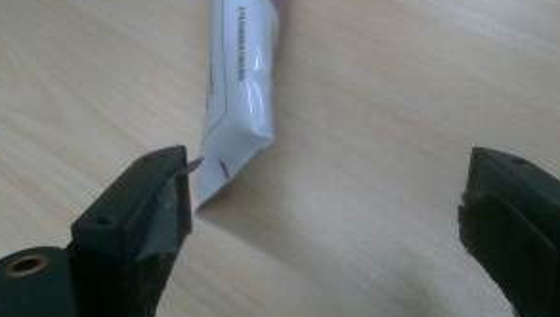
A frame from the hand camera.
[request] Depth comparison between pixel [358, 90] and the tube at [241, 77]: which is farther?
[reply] Pixel [358, 90].
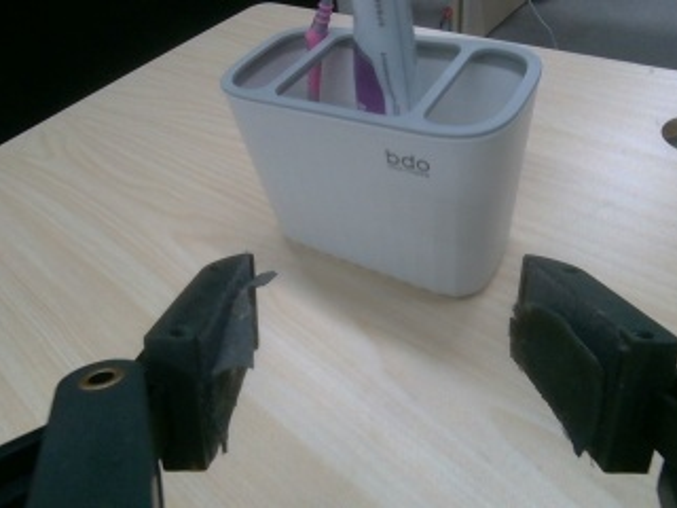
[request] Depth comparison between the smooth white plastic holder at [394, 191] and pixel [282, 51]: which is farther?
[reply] Pixel [282, 51].
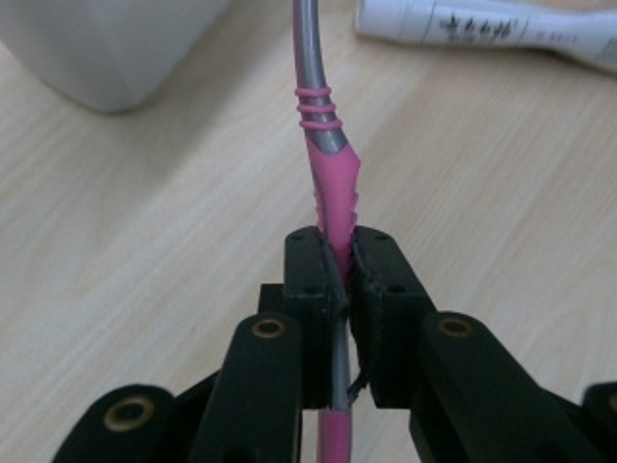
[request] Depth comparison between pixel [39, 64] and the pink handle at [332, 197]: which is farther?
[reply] Pixel [39, 64].
